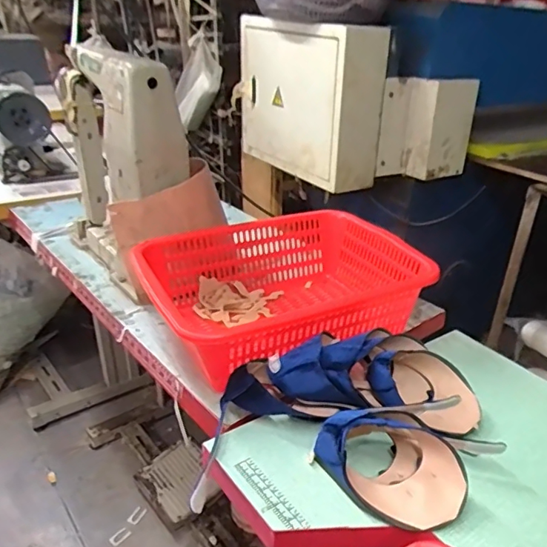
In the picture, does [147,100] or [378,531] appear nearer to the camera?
[378,531]

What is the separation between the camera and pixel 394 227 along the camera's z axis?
4.993 ft

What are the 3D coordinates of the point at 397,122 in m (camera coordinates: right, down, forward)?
(0.322, -0.386, 1.342)

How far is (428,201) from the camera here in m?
1.478

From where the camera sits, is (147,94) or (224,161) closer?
(147,94)

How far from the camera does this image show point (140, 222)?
90.1 cm

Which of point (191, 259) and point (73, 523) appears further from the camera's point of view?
point (73, 523)

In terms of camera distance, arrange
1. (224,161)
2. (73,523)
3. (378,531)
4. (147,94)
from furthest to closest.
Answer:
(224,161) → (73,523) → (147,94) → (378,531)

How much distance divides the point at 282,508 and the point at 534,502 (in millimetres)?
293

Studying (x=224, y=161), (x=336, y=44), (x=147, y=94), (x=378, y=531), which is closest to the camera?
(x=378, y=531)

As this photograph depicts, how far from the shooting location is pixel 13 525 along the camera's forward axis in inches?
53.83

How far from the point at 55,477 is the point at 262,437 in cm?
108.7

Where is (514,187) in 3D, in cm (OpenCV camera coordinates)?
(71.7, -25.5, 150.2)

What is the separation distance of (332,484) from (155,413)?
3.864ft

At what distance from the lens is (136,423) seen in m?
1.617

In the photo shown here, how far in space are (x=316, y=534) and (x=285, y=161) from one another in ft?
3.764

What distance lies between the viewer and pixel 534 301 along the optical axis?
1960mm

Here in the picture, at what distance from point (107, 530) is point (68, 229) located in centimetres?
77.0

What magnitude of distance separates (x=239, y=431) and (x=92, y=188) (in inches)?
26.21

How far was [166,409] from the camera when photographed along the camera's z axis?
1648mm

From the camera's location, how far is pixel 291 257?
1.008m

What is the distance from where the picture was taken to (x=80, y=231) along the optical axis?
46.60 inches

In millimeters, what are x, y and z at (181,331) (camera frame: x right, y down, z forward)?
(-113, 73, 647)
